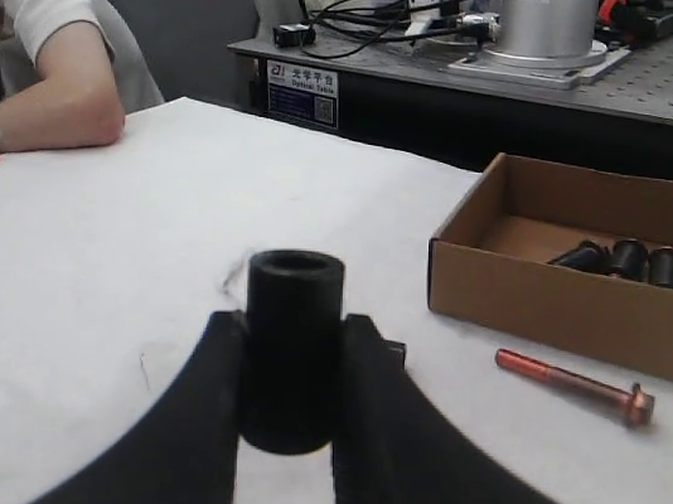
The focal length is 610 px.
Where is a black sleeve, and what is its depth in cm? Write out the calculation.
Pixel: (293, 306)
Endpoints: (284, 454), (294, 250)
Size in the image = sqrt((294 - 284)^2 + (454 - 250)^2) = 204 px
Real size ≈ 3.4 cm
Distance = focal length * real size / size in the image = 610 * 3.4 / 204 = 10.2 cm
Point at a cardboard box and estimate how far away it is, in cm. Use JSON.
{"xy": [543, 306], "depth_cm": 32.4}
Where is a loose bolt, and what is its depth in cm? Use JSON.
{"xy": [575, 384], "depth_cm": 29.5}
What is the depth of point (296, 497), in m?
0.26
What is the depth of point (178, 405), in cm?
8.0
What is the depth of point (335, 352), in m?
0.10
